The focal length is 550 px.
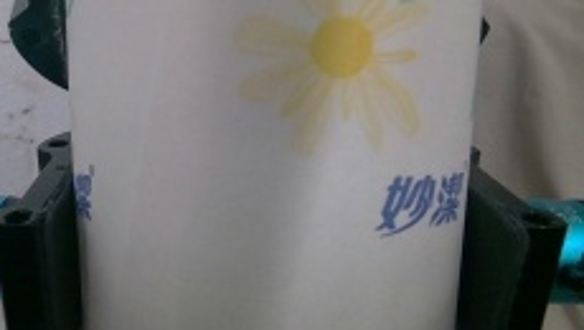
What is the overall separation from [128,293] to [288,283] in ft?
0.06

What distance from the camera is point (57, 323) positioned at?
6.4cm

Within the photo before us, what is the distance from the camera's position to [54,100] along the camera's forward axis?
0.636 feet

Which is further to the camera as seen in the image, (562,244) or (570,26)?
(570,26)

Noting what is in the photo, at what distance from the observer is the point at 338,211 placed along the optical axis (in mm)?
57

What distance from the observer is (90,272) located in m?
0.07

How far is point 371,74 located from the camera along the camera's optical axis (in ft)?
0.18

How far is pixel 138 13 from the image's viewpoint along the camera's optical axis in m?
0.05

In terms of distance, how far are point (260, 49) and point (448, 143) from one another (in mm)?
24

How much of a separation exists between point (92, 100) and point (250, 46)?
2.0 cm

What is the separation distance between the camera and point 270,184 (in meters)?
0.06

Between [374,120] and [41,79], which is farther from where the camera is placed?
[41,79]

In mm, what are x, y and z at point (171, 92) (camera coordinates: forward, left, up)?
(53, 12, 7)

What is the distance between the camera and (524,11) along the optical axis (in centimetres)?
39.4

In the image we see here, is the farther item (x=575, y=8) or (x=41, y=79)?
(x=575, y=8)

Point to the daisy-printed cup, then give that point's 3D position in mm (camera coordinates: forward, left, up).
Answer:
[275,151], at (54, 2, 1)

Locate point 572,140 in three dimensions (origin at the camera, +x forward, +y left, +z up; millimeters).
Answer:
(388, -178, 16)
